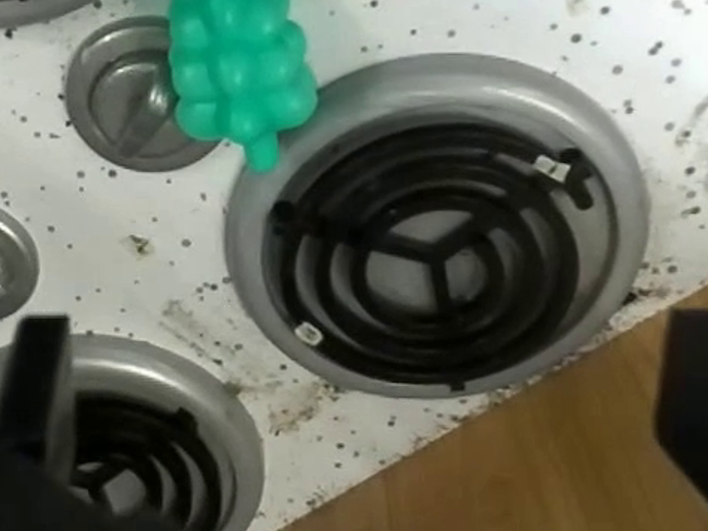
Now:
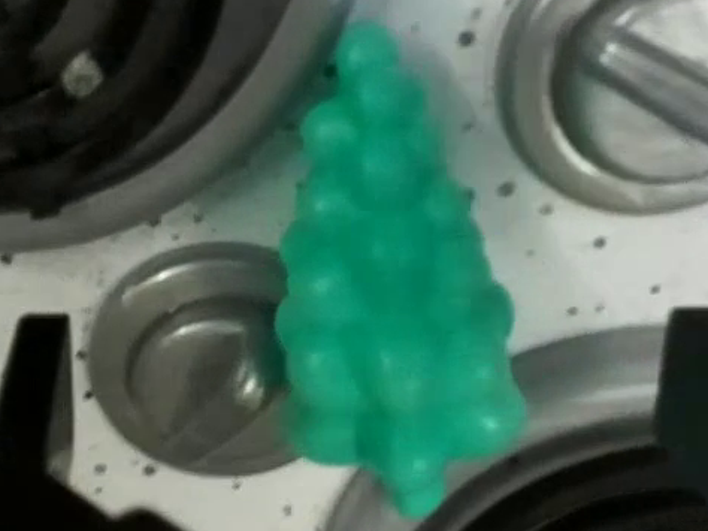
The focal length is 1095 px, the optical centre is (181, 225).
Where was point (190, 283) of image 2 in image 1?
[123, 42]
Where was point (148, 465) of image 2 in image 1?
[111, 169]
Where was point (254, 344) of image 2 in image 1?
[161, 75]
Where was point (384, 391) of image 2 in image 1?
[224, 83]
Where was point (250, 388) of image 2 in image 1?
[159, 101]
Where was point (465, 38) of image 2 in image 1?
out of view
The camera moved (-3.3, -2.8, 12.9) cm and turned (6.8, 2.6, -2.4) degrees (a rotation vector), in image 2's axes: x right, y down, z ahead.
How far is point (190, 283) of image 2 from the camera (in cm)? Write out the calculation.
In image 1: (123, 42)
Lens distortion: small
With the camera's turn undone = (123, 42) rotated by (-6.8, -2.6, 2.4) degrees = (79, 170)
Shift in y = 170 - 283 = -113 px
Pixels from centre = 170 - 225 = -55 px
Depth = (focal length × move down - pixels from centre × move ahead) / shift = (1095 × (-2.8) - (-55) × 12.9) / (-113) = (-3066 - (-709.5)) / (-113) = -2356.5 / (-113) = 20.9 cm
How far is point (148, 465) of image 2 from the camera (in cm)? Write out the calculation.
In image 1: (111, 169)
Lens distortion: small
With the camera's turn undone = (111, 169) rotated by (-6.8, -2.6, 2.4) degrees = (60, 295)
Shift in y = 295 - 465 = -170 px
Pixels from centre = 295 - 225 = 70 px
Depth = (focal length × move down - pixels from centre × move ahead) / shift = (1095 × (-2.8) - 70 × 12.9) / (-170) = (-3066 - 903) / (-170) = -3969 / (-170) = 23.3 cm
